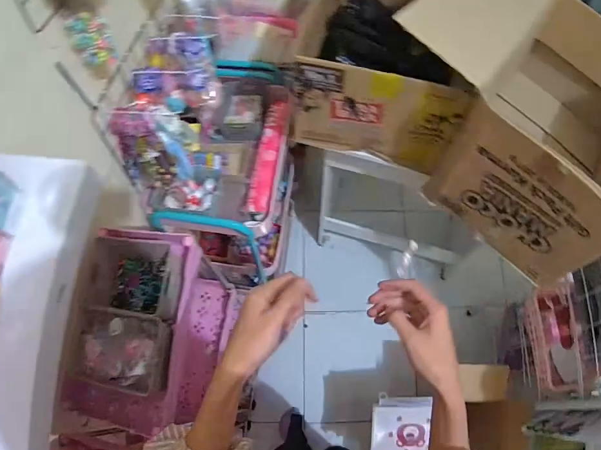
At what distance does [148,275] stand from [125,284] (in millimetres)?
48

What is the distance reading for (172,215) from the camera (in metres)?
0.80

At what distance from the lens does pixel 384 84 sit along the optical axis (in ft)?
2.04

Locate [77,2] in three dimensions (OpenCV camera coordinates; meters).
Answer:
(-0.300, -0.304, 0.412)

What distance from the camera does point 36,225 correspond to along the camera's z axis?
1.118ft

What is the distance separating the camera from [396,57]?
0.69 meters

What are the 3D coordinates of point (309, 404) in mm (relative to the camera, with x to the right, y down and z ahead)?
(29, 610, 1260)

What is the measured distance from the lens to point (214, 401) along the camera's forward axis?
0.35 m

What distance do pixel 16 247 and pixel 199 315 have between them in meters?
0.54

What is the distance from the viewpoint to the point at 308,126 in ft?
2.56

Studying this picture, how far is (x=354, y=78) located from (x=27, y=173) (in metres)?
0.51

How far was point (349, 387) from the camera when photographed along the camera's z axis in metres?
1.32

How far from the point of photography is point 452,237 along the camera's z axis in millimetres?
1482

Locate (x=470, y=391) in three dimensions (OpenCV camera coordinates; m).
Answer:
(0.458, 0.446, 0.932)

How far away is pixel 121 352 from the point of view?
47.1 centimetres
